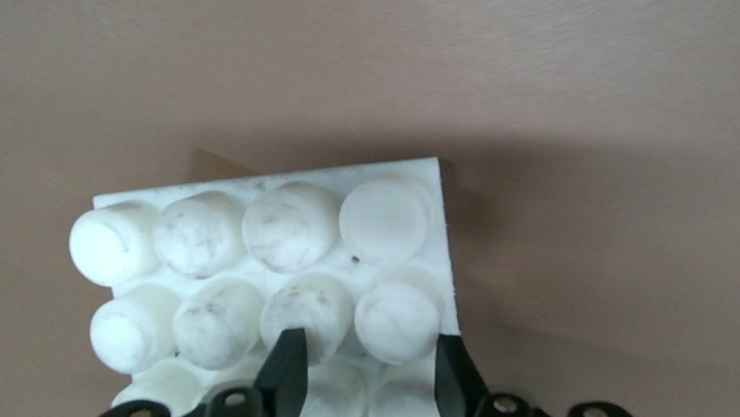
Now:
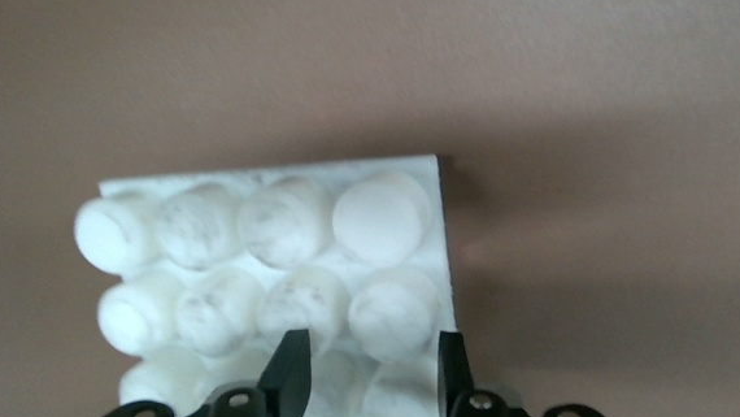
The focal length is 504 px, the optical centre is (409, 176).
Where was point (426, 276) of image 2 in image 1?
moved
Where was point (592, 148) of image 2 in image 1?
[4, 249]
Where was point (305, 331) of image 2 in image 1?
moved
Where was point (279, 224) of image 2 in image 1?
moved
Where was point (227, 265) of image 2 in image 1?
moved
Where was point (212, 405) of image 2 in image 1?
on the gripper
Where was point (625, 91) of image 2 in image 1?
[28, 217]
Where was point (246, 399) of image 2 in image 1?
on the gripper
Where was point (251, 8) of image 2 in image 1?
out of view
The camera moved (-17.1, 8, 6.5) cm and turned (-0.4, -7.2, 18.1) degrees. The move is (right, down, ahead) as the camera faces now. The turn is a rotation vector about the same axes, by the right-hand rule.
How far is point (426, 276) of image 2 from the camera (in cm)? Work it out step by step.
In image 1: it moved, so can't triangulate
Depth ~ 15.2 cm
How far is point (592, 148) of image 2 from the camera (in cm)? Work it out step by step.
In image 1: (4, 249)
Lens distortion: small
Without the rotation = (4, 249) rotated by (0.4, 7.2, -18.1) degrees = (136, 342)
Shift in x = 136 - 592 = -456 px
Pixels from centre = 136 - 409 = -273 px
Depth = (focal length * move right - pixels from centre * move ahead) / shift = (504 * (-17.1) - (-273) * 6.5) / (-456) = (-8618.4 - (-1774.5)) / (-456) = -6843.9 / (-456) = 15.0 cm
